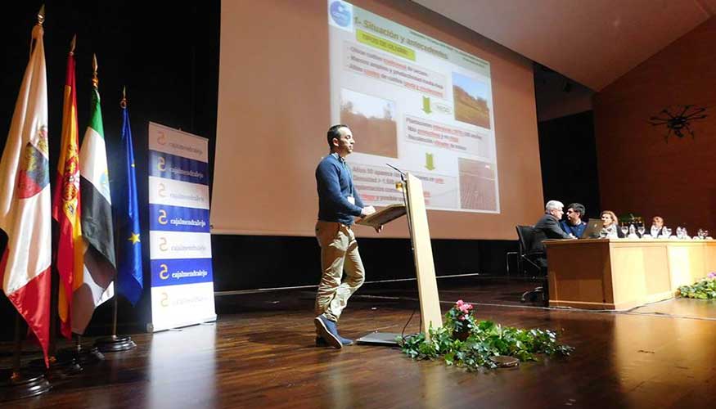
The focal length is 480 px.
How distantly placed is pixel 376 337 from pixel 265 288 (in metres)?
4.00

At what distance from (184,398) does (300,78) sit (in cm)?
419

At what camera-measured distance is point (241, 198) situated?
4.89 metres

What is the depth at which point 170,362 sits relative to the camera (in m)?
2.69

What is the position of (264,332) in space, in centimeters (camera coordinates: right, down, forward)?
(-72, 98, 366)

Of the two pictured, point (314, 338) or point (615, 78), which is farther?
point (615, 78)

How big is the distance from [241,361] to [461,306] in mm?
1311

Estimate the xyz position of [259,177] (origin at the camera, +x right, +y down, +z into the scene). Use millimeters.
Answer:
(-1042, -291, 5062)

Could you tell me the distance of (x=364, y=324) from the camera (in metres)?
3.99

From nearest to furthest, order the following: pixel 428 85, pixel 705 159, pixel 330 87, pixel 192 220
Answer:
pixel 192 220 → pixel 330 87 → pixel 428 85 → pixel 705 159

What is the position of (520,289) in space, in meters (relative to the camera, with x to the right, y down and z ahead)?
(2.37, 1.23, 6.93)

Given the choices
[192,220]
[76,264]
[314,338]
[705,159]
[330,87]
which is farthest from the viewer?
[705,159]

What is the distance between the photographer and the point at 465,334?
9.20 ft

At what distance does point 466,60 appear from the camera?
7816 mm

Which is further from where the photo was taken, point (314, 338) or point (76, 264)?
point (314, 338)

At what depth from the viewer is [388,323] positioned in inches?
158

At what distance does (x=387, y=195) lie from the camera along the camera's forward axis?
6.06 metres

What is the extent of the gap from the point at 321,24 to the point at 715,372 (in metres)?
5.09

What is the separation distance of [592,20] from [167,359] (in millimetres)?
9045

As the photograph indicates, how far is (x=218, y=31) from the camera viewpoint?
5469mm

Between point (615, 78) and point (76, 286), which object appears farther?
point (615, 78)

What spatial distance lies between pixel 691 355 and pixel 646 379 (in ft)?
2.25

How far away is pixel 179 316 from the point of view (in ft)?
12.8
